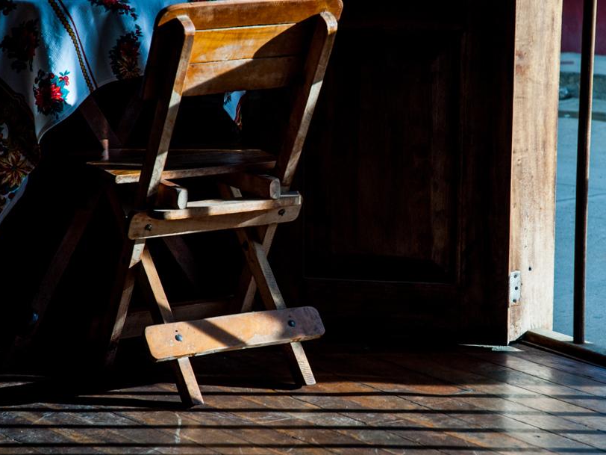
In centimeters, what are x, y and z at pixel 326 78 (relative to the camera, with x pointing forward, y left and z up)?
(623, -8, 48)

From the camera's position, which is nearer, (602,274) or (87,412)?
(87,412)

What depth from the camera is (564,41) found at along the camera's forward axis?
24002mm

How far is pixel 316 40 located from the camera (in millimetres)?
4941

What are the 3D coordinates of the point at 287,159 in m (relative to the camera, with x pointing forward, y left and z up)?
(5.22, 0.04, 0.18)

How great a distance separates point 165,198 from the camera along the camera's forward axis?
4.98 metres

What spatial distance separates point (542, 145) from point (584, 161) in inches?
13.9

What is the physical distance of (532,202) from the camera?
6150 mm

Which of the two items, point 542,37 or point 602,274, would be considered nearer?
point 542,37

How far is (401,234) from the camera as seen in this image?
6.29 m

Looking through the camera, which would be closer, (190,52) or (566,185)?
(190,52)

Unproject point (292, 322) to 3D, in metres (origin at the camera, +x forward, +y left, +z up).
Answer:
(5.39, 0.03, -0.26)

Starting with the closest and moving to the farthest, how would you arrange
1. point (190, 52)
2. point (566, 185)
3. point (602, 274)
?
point (190, 52)
point (602, 274)
point (566, 185)

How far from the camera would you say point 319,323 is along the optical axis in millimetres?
5446

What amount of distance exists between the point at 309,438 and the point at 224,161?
962 mm

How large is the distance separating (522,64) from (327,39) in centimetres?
118

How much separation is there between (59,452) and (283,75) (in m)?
1.13

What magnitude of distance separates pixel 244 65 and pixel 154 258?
237 cm

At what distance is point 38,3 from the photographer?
525 centimetres

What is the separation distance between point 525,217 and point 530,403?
3.28 feet

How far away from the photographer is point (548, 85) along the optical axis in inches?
239

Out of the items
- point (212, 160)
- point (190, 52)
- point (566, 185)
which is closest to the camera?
point (190, 52)

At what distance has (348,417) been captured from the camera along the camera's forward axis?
5082 mm
